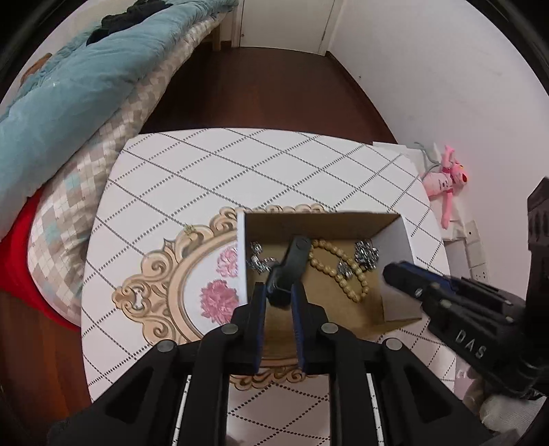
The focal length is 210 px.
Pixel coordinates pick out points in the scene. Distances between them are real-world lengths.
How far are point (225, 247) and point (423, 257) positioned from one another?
0.954 feet

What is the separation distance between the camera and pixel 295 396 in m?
0.179

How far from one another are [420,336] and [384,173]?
0.272 meters

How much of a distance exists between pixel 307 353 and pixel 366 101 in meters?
1.551

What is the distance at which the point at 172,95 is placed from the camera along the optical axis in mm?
957

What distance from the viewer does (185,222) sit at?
9.27 inches

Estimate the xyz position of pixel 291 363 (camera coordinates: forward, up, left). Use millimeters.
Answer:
(194, -140, -16)

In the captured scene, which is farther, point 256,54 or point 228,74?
point 256,54

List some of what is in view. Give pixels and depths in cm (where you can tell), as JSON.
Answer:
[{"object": "round table", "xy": [205, 164], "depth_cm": 27.1}, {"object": "open cardboard box", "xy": [318, 219], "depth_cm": 19.8}, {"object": "black wristband", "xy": [290, 268], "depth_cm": 18.2}, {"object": "wooden bead bracelet", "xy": [343, 270]}]

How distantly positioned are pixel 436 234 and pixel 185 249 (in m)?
0.393

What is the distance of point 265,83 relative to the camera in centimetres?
110.5

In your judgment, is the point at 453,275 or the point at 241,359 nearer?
the point at 241,359

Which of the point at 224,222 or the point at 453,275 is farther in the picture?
the point at 453,275

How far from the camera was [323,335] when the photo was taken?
7.3cm

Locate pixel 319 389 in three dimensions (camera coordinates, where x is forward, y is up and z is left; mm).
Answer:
(185, -175, -48)

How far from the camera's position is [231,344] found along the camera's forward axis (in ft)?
0.214

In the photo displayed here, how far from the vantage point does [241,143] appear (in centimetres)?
29.5

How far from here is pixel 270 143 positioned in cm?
30.4
